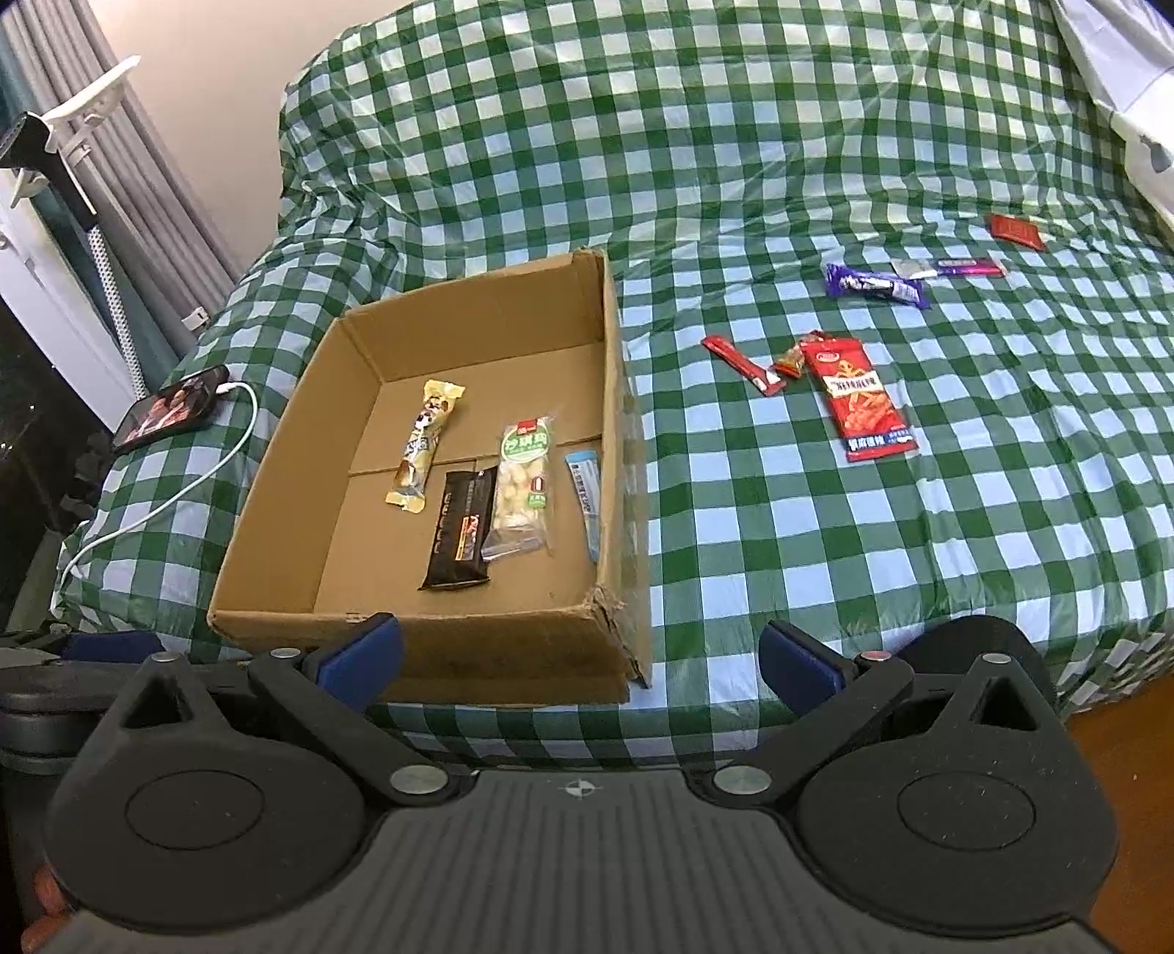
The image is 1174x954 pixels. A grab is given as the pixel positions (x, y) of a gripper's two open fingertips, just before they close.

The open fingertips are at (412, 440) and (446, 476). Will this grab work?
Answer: Yes

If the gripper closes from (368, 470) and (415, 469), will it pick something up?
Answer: No

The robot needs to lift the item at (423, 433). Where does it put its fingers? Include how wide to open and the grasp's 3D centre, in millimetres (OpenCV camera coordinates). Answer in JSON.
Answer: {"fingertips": [[391, 465], [450, 474]], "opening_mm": 66, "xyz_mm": [-138, -19, 460]}

